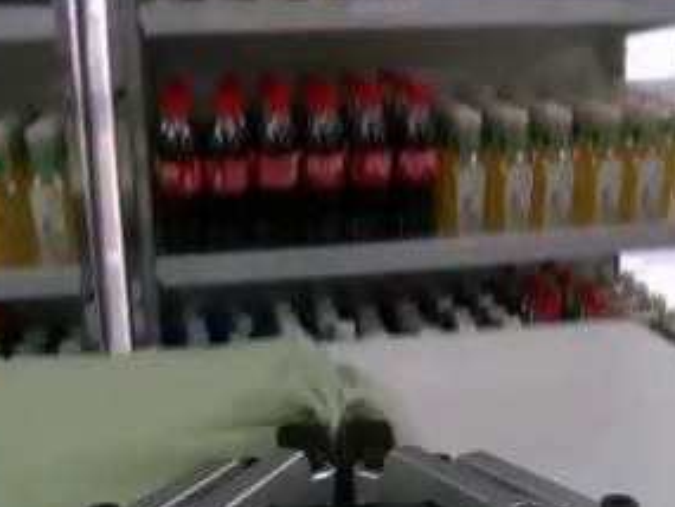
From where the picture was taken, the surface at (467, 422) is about 0.524 metres away.
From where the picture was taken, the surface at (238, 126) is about 1.150 metres away.
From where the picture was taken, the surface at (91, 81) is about 0.960 metres away.
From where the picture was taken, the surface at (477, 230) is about 1.241 metres away.
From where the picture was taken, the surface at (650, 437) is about 0.503 metres away.
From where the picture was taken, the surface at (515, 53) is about 1.530 metres away.
